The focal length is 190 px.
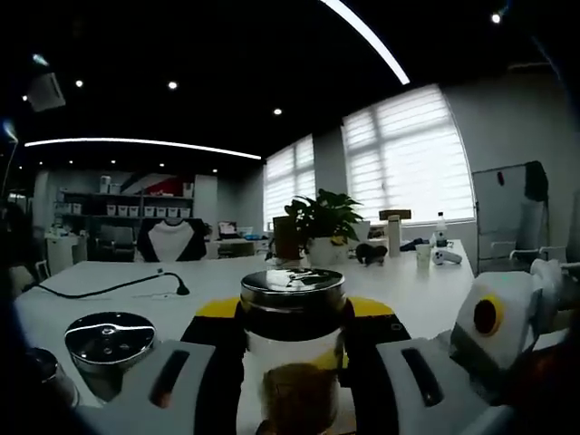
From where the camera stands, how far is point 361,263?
82.2 cm

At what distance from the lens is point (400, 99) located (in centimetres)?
199.6

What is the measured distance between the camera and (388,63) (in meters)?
1.394

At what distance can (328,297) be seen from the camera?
82mm

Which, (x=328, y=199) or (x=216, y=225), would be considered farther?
(x=216, y=225)

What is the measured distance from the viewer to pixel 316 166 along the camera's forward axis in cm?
320.1

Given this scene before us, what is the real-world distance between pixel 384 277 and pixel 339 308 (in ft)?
1.811

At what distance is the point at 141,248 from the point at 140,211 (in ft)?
13.357

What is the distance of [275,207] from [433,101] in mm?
3617

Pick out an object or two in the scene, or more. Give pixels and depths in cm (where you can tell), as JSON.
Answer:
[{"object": "black cable", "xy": [109, 288]}, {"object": "seasoning bottle", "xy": [293, 349], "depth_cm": 7.5}, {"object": "white table", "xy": [227, 276], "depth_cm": 64.2}]

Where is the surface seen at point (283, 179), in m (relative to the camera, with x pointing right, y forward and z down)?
(-0.279, 4.015, -0.751)

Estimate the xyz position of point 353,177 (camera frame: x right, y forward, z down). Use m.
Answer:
(0.844, 2.660, -0.554)

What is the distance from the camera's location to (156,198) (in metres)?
4.022

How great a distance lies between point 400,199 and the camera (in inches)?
83.34

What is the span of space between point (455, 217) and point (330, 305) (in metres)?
2.278

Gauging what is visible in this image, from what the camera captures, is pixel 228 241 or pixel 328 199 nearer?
pixel 328 199

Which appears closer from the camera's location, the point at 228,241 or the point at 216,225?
the point at 228,241

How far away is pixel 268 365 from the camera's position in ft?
0.257
